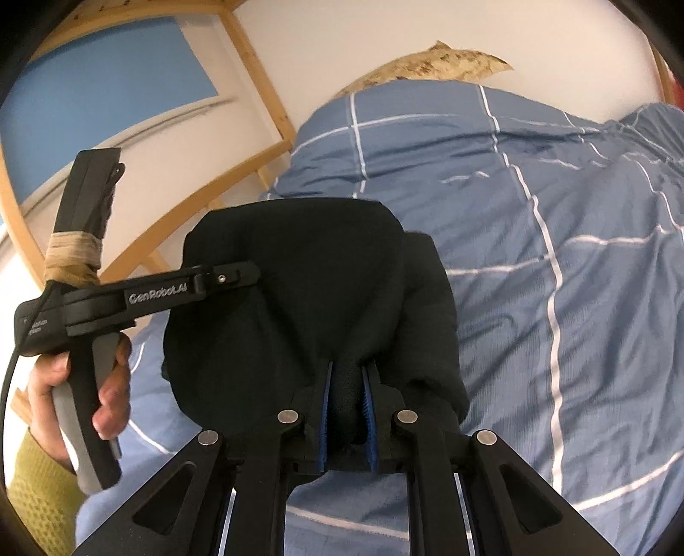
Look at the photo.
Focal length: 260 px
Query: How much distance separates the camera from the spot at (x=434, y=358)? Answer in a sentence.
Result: I'd say 0.132 metres.
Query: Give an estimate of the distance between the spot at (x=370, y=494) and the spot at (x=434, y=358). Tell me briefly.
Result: About 0.119 metres apart.
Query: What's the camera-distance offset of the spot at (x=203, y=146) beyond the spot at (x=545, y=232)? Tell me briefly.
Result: Around 0.510 metres, I think.
